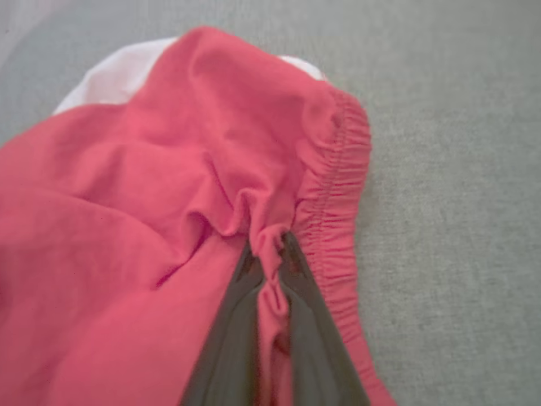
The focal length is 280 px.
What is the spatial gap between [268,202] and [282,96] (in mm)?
40

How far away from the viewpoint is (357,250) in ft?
0.368

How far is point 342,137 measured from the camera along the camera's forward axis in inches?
3.99

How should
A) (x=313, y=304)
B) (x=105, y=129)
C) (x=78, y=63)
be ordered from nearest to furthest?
(x=313, y=304) < (x=105, y=129) < (x=78, y=63)

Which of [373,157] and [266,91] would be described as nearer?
[266,91]

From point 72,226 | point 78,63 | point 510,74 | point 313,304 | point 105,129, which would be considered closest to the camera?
point 313,304

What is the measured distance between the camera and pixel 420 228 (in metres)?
0.114

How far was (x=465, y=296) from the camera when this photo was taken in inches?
4.04

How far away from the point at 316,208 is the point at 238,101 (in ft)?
0.173

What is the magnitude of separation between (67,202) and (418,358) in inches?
5.64

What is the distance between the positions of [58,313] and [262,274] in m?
0.080

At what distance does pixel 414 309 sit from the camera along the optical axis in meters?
0.102

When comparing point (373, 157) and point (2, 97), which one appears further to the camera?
point (2, 97)

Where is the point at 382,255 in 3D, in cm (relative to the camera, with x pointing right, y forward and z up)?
(4.6, 11.1, -2.1)

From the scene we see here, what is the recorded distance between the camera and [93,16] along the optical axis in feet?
0.665

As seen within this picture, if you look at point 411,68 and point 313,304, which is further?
point 411,68

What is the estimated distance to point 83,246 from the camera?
10.2 centimetres

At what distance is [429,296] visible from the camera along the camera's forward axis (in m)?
0.104

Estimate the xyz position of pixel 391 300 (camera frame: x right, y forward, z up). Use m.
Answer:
(0.047, 0.104, -0.038)

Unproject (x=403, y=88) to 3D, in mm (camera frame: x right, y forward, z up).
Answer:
(69, 143, 59)

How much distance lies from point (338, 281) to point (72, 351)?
102 millimetres

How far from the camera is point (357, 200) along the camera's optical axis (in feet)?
0.345

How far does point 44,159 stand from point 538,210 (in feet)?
0.679
